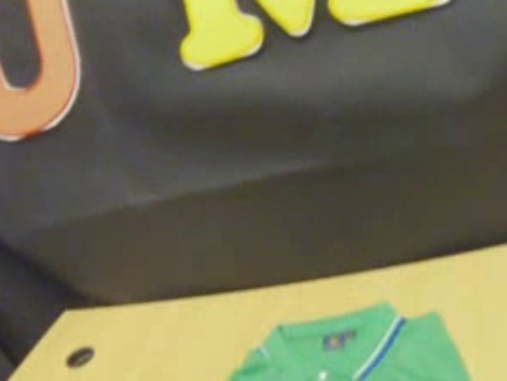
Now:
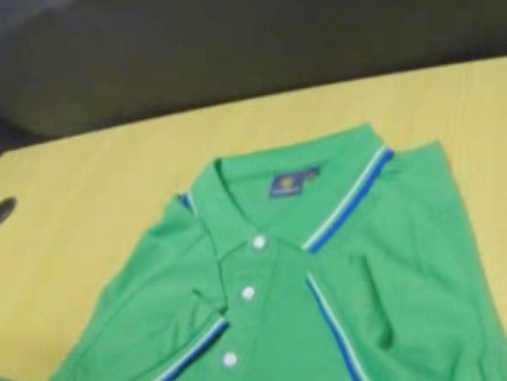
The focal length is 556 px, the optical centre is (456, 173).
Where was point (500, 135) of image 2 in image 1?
[477, 304]
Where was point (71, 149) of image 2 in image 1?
[141, 314]
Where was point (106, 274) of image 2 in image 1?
out of view
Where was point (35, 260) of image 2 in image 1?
out of view
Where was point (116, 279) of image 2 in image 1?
out of view
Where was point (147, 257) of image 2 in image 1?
out of view
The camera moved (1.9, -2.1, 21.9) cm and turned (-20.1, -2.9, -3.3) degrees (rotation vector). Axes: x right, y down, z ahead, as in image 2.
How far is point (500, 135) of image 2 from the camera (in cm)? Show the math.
Same point in image 1: (477, 304)
Lens distortion: too large to triangulate
Depth by eye ≈ 40.9 cm
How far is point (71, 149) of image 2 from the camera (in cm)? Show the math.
Same point in image 1: (141, 314)
Lens distortion: too large to triangulate
Depth by eye ≈ 56.1 cm
